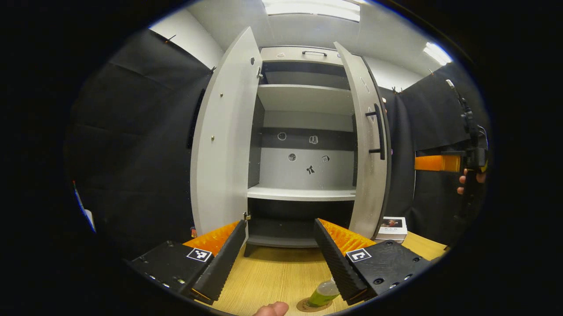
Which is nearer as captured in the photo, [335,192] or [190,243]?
[190,243]

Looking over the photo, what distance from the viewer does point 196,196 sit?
0.174 meters

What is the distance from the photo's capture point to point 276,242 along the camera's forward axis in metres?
0.406

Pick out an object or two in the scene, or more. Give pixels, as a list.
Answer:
- coaster (310, 306)
- bottle (324, 293)

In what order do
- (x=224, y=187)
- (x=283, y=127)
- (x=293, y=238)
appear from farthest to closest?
(x=283, y=127)
(x=293, y=238)
(x=224, y=187)

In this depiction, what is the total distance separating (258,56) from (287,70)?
0.168m

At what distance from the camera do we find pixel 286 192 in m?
0.476

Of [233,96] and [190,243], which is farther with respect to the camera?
[233,96]

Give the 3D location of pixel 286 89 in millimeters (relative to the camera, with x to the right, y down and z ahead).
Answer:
(21, -307, 474)

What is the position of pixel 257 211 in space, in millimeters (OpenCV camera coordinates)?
(-119, 293, 648)

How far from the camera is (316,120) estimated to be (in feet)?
2.185

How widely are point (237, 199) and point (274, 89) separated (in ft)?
1.494

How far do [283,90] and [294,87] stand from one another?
0.048 metres

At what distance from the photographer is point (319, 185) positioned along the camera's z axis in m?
0.665

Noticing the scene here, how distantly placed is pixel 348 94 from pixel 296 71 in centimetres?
25.9

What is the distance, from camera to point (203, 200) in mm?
189

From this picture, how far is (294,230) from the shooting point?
1.682ft

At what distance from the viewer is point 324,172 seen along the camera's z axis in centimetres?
66.4
